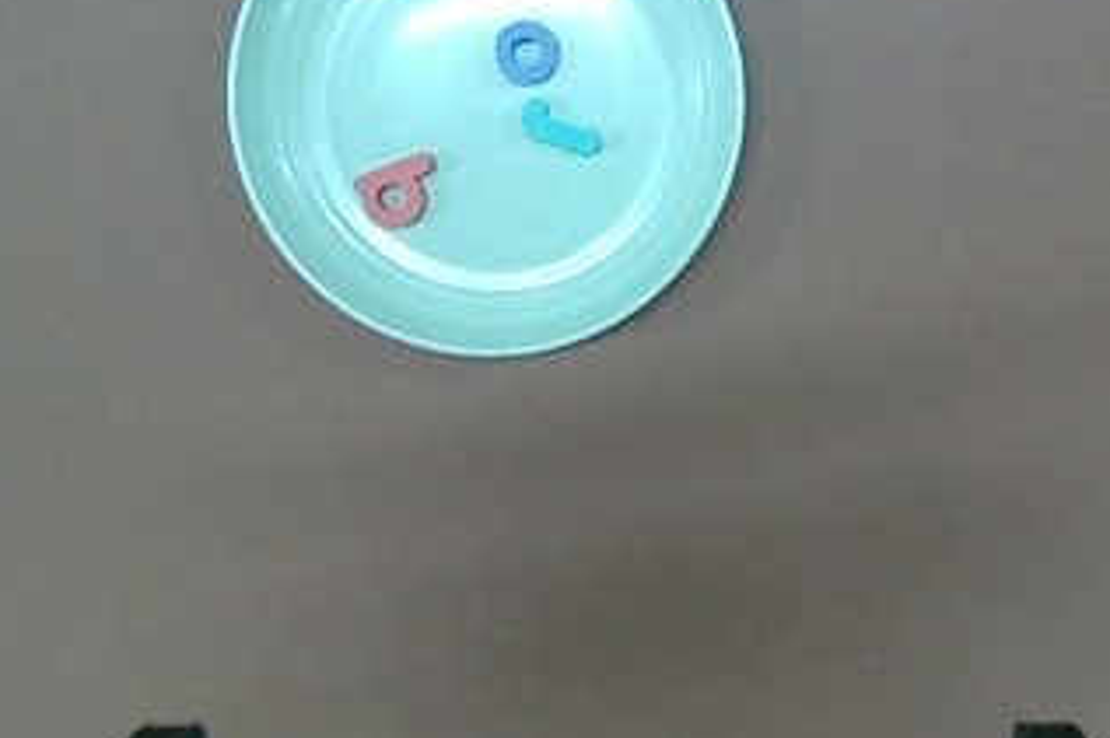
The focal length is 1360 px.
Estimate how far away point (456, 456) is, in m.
0.559
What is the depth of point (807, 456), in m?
0.561
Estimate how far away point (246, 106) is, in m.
0.519
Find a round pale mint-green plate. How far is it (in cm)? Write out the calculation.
Position in the image: (383, 1)
Edge pixels: (229, 97), (744, 97)
Apparent size = 744 − 229 = 515 px
Actual size ≈ 19.7 cm
Depth = focal length × actual size ÷ apparent size = 1360 × 19.7 ÷ 515 = 52.0 cm
